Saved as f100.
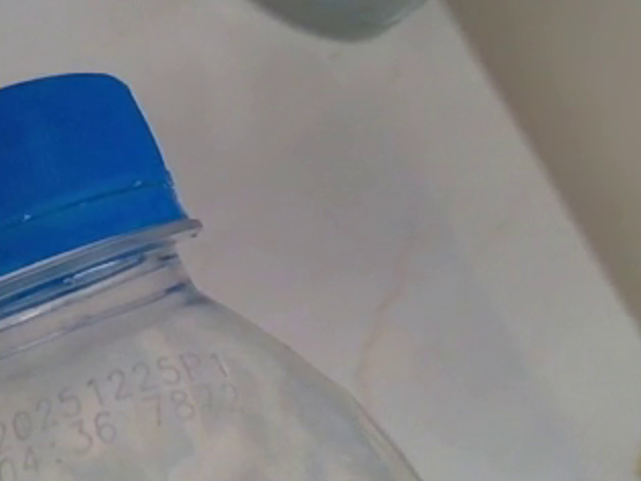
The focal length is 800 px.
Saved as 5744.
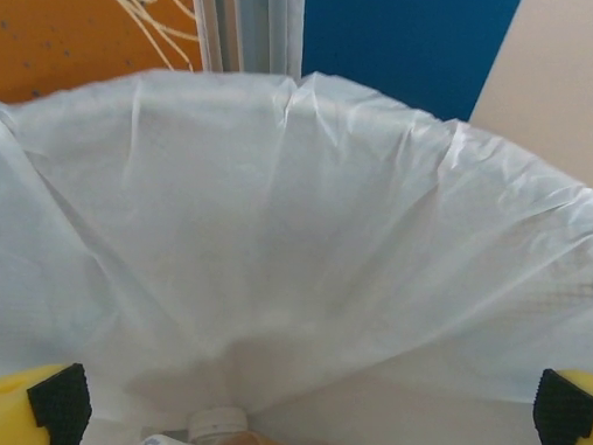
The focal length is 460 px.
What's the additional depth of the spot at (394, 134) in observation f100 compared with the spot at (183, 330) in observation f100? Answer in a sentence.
Subtracting the depth of the spot at (183, 330) in observation f100 from that of the spot at (394, 134) in observation f100 gives 42.3 cm.

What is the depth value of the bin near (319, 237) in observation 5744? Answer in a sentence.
Looking through the camera, the bin near (319, 237) in observation 5744 is about 17.4 cm away.

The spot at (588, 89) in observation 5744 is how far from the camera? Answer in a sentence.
The distance from the camera to the spot at (588, 89) in observation 5744 is 13.9 cm.

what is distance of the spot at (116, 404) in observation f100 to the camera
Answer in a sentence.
The spot at (116, 404) in observation f100 sits 6.6 cm from the camera.

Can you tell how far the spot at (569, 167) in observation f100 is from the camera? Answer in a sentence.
The distance from the camera to the spot at (569, 167) in observation f100 comes out to 63.3 cm.

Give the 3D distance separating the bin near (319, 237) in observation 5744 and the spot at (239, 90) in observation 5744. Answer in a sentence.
The Euclidean distance from the bin near (319, 237) in observation 5744 to the spot at (239, 90) in observation 5744 measures 6.1 cm.

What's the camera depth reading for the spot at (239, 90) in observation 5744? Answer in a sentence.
The spot at (239, 90) in observation 5744 appears at a camera distance of 14.5 cm.

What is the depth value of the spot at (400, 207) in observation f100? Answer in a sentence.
Seen from the camera, the spot at (400, 207) in observation f100 lies at a depth of 47.0 cm.

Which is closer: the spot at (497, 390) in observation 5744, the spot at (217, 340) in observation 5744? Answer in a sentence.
Of the two, the spot at (497, 390) in observation 5744 and the spot at (217, 340) in observation 5744, the one nearest the camera is the spot at (497, 390) in observation 5744.

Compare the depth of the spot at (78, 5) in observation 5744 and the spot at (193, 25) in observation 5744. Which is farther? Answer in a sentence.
When the spot at (78, 5) in observation 5744 and the spot at (193, 25) in observation 5744 are compared by camera distance, the farther is the spot at (193, 25) in observation 5744.

